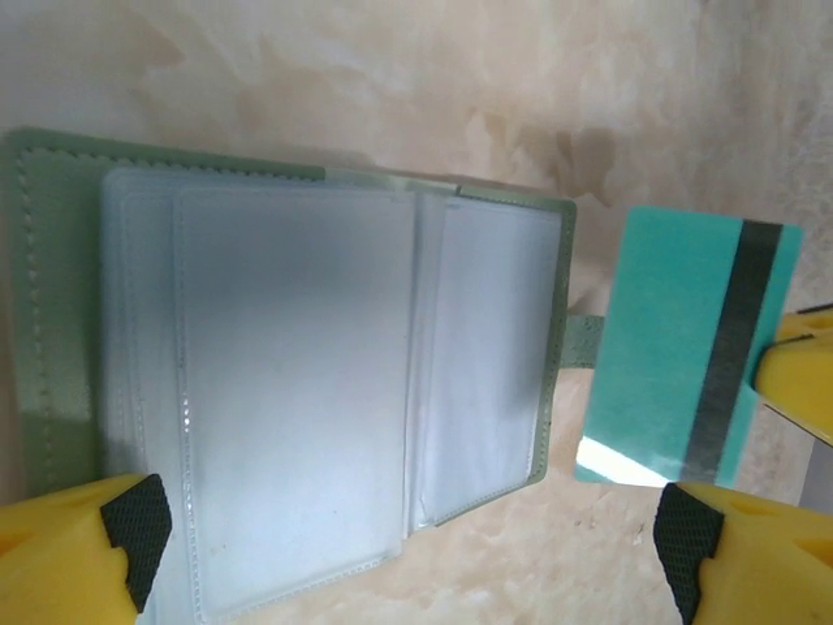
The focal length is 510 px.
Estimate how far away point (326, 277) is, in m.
0.118
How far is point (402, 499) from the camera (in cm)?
14.6
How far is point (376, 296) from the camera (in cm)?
12.8
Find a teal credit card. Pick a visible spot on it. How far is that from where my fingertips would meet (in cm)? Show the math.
Where the fingertips would meet: pixel (412, 503), depth ≈ 9.4 cm
Teal credit card: pixel (700, 283), depth ≈ 14.9 cm
Ahead = object depth − fingertip depth = 14.9 − 9.4 = 5.5 cm
Right of the fingertips ≈ 8.5 cm
Down from the fingertips ≈ -4.4 cm
Straight-line distance = √(ahead² + right² + down²) = √(5.5² + 8.5² + (-4.4)²) = 11.0 cm
